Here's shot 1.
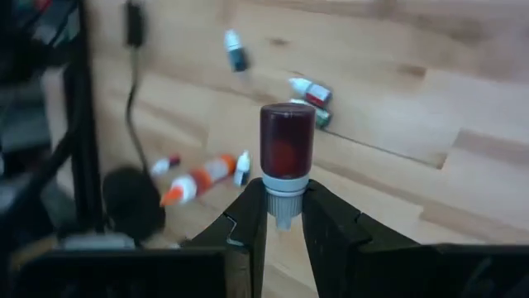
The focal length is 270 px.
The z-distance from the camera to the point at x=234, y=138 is 374 mm.
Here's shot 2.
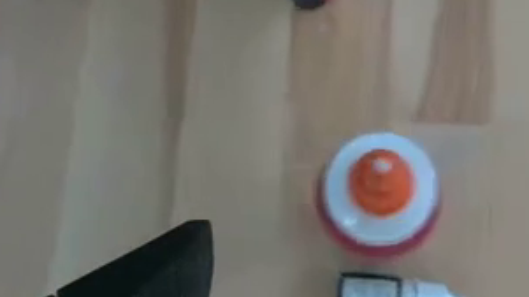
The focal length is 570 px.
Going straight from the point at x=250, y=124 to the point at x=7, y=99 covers 107 mm.
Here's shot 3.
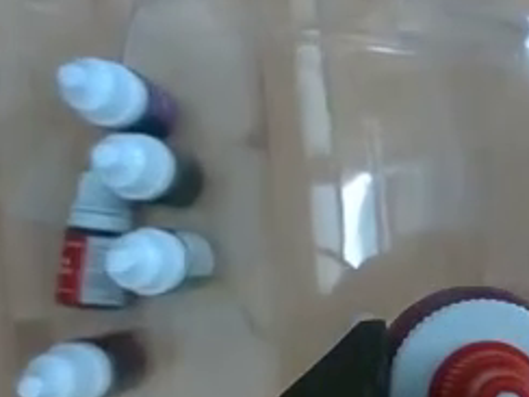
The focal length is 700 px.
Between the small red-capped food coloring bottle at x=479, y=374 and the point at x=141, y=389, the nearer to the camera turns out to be the small red-capped food coloring bottle at x=479, y=374.
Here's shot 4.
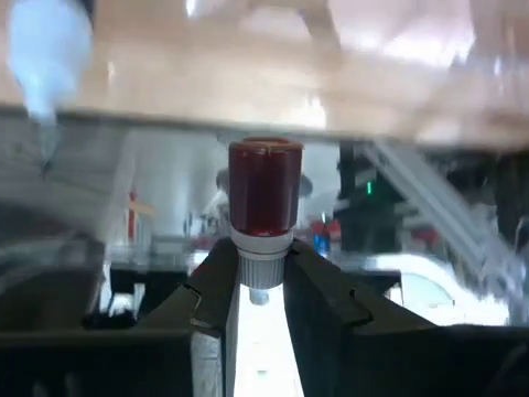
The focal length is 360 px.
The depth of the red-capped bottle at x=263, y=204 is 87 mm.
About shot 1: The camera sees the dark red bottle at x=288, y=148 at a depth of 88 mm.
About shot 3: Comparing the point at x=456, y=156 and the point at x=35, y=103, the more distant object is the point at x=35, y=103.
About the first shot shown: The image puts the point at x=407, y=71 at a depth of 251 mm.
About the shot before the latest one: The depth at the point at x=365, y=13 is 231 mm.
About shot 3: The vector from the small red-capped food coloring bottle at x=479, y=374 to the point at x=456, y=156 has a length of 142 mm.
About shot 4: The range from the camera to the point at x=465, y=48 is 147 mm.
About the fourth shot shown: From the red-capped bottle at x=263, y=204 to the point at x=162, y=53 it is 94 mm.
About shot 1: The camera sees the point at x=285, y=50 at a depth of 304 mm.
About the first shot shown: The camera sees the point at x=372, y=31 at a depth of 257 mm.
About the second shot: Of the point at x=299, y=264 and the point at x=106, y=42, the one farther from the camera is the point at x=106, y=42.
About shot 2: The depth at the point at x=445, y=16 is 240 mm.
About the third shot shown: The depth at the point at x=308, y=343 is 224 mm.
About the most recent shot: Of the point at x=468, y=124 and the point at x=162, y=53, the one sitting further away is the point at x=468, y=124.
